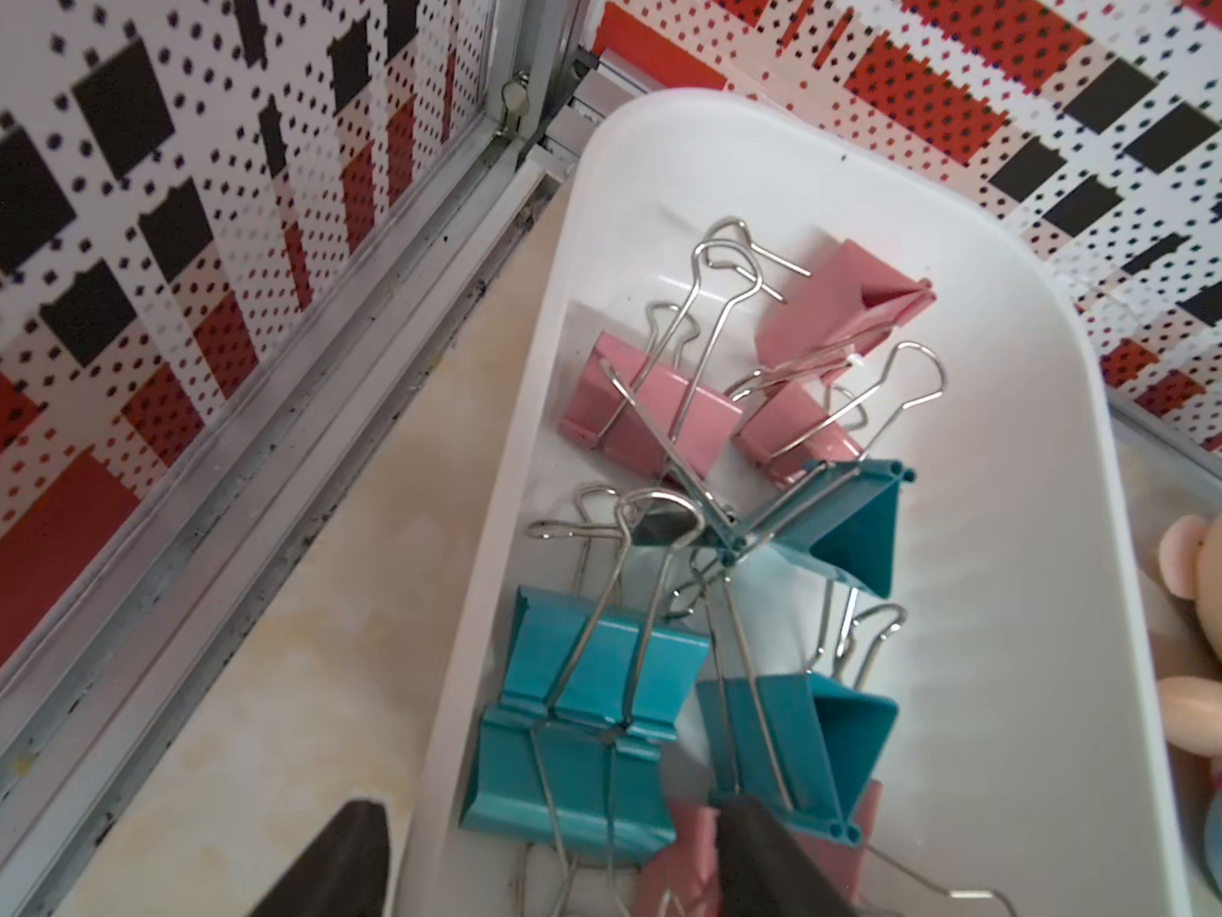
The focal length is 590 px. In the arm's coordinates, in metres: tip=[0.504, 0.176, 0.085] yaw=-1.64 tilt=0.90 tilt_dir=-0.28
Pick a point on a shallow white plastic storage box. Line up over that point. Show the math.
Shallow white plastic storage box: at (1021, 770)
Spot straight below the gripper: (485, 810)
Gap right in the image ≈ 0.142 m
Gap up in the image ≈ 0.008 m
Image right, in the arm's axes = (cos(yaw), sin(yaw)) = (cos(-1.64), sin(-1.64)) = (-0.069, -0.998)
Image up, in the arm's axes = (-sin(yaw), cos(yaw)) = (0.998, -0.069)
Move = gap right × image right + gap up × image up = 0.142 × (-0.069, -0.998) + 0.008 × (0.998, -0.069) = (-0.002, -0.142) m
Target = tip + move = (0.504, 0.176) + (-0.002, -0.142) = (0.502, 0.034) m
Distance to move = √((-0.002)² + (-0.142)²) = 0.142 m
Lined up before the move (within 0.02 m)? 0.142 ≥ 0.02, so no
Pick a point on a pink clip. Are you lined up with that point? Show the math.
Pink clip: at (857, 298)
Spot straight below the gripper: (485, 810)
Gap right in the image ≈ 0.110 m
Gap up in the image ≈ 0.140 m
Image right, in the arm's axes = (cos(yaw), sin(yaw)) = (cos(-1.64), sin(-1.64)) = (-0.069, -0.998)
Image up, in the arm's axes = (-sin(yaw), cos(yaw)) = (0.998, -0.069)
Move = gap right × image right + gap up × image up = 0.110 × (-0.069, -0.998) + 0.140 × (0.998, -0.069) = (0.132, -0.119) m
Target = tip + move = (0.504, 0.176) + (0.132, -0.119) = (0.636, 0.057) m
Distance to move = √(0.132² + (-0.119)²) = 0.178 m
Lined up (within 0.02 m)? 0.178 ≥ 0.02, so no
